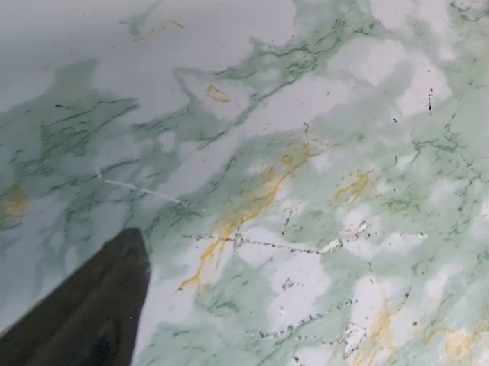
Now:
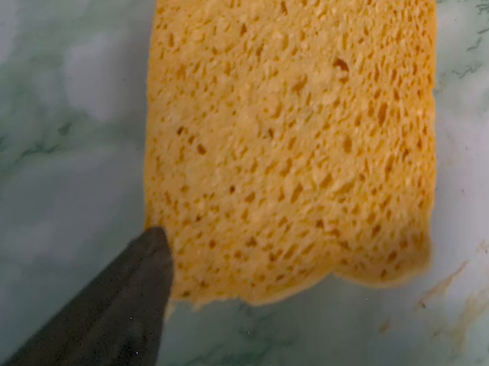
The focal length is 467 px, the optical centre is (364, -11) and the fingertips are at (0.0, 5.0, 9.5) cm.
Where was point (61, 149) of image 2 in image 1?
[370, 34]
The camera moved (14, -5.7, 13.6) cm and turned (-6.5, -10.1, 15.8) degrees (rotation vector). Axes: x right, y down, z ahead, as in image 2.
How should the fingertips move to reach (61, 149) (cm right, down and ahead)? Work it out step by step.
Match in image 1: (370, 34)
Lens distortion: small
With the camera's turn undone = (370, 34) rotated by (6.5, 10.1, -15.8) degrees = (457, -33)
Disparity in x = 457 - 61 = 396 px
Pixels from centre = 457 - 364 = 93 px
Depth = (focal length * move right - pixels from centre * move ahead) / disparity = (467 * 14 - 93 * 13.6) / 396 = (6538 - 1264.8) / 396 = 5273.2 / 396 = 13.3 cm
Right of the camera: about -8.7 cm
Down from the camera: about 4.3 cm
Offset = (right, down, depth) - fingertips = (-8.7, 4.3, 13.3) - (0.0, 5.0, 9.5) = (-8.7, -0.7, 3.8) cm
Is that point where the fingertips would close? no
